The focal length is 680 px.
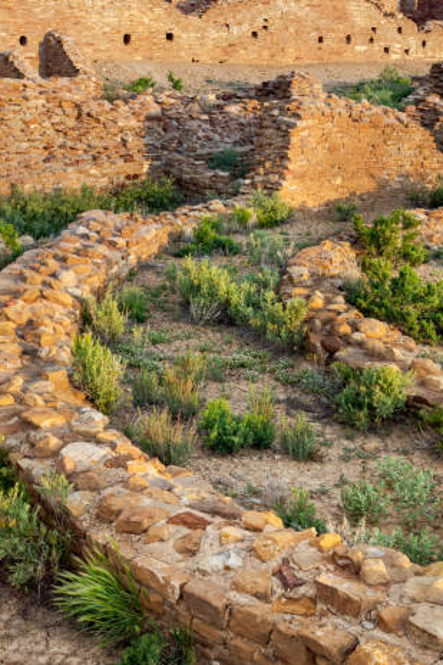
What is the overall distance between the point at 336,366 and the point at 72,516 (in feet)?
9.29

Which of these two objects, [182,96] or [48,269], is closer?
[48,269]

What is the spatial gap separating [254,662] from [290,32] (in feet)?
71.7

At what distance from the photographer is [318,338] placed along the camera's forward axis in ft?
19.5

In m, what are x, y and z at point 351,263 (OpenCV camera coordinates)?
(1.55, -0.82, 8.04)

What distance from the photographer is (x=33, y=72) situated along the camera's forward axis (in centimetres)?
1532

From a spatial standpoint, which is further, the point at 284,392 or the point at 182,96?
the point at 182,96

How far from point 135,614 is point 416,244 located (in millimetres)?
6762

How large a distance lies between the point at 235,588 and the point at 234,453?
188 cm

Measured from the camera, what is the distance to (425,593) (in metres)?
2.58

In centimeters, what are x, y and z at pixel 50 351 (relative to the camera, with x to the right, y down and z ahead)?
(-125, 13, 503)

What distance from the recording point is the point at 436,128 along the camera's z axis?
1293 centimetres

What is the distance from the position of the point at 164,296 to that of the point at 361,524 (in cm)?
442

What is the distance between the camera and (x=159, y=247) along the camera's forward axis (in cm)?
883

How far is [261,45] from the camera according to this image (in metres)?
21.0

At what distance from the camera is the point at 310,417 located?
16.8 feet

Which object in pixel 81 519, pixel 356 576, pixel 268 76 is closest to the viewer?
pixel 356 576

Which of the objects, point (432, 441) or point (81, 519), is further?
point (432, 441)

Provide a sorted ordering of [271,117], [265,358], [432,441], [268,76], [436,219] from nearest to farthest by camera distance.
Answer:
[432,441] → [265,358] → [436,219] → [271,117] → [268,76]

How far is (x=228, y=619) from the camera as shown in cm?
262

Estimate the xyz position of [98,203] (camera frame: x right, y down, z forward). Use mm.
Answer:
(-2067, -2166, 11415)

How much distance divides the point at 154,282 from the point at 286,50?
16.5 m

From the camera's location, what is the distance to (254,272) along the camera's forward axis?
791 cm
